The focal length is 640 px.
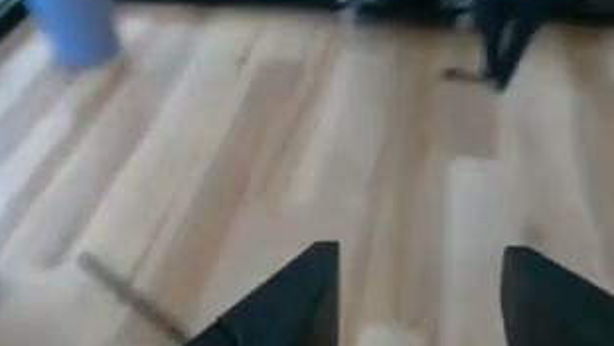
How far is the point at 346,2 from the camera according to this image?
601 mm

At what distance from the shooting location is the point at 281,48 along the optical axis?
567 mm

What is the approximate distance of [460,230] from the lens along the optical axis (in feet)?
1.267

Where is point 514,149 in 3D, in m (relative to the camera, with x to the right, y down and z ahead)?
(0.147, -0.017, 0.441)

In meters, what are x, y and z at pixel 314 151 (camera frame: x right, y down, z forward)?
(0.007, -0.015, 0.454)

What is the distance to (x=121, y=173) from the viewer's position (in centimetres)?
45.0

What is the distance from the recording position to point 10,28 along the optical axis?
2.018ft

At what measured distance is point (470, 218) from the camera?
0.393 metres

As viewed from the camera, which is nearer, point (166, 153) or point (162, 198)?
point (162, 198)

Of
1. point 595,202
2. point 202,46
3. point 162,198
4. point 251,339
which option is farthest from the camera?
point 202,46

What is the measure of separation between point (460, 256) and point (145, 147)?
0.238 metres

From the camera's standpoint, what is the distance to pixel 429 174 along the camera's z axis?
0.427 m

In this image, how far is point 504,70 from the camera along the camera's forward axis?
34.3 centimetres

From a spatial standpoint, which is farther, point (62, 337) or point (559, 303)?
point (62, 337)

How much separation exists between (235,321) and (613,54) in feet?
1.772

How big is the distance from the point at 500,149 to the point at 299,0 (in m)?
0.271

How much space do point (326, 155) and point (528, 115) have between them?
0.516 feet

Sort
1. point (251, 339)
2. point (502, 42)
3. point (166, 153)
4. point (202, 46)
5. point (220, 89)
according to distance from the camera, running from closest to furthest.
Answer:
point (251, 339) → point (502, 42) → point (166, 153) → point (220, 89) → point (202, 46)

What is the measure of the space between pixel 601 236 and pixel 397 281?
0.129 metres

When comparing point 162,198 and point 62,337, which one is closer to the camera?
point 62,337

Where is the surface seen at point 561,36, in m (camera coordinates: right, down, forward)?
(0.229, -0.123, 0.556)

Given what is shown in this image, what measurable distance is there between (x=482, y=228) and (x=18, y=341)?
0.876 ft

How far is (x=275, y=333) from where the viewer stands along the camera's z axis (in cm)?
7.3
